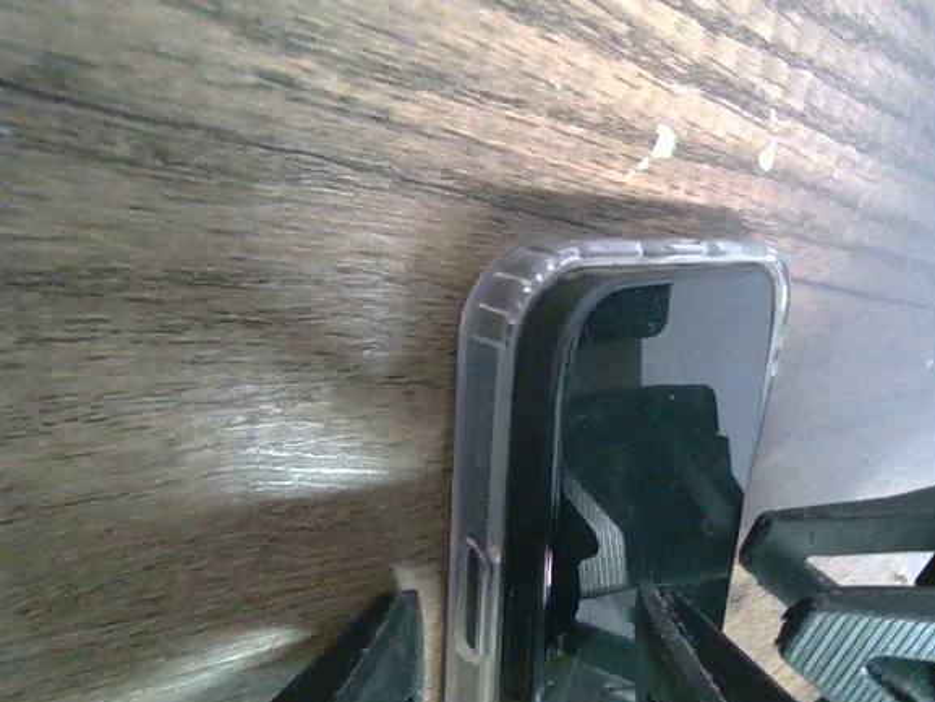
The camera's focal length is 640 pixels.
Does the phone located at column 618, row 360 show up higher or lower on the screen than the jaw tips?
In the picture, the phone located at column 618, row 360 appears higher than the jaw tips.
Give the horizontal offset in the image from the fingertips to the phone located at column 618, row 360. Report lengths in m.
Maybe 0.012 metres to the right.
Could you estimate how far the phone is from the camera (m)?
About 0.087 metres.
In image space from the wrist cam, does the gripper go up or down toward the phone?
I'd say up.
